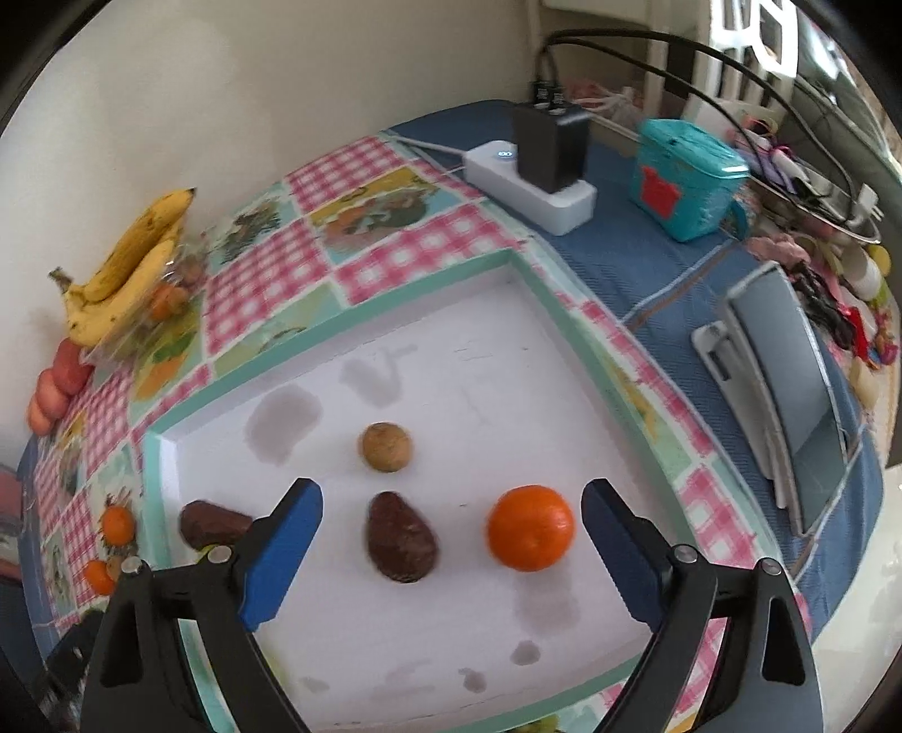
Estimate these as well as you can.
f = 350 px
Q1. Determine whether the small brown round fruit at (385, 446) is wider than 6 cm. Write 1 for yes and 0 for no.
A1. 0

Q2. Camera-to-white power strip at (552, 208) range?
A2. Around 21.7 cm.

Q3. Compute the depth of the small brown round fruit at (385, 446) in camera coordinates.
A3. Around 15.9 cm.

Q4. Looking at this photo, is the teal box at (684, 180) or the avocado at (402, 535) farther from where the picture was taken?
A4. The teal box.

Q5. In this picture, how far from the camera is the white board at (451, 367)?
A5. Around 19.6 cm.

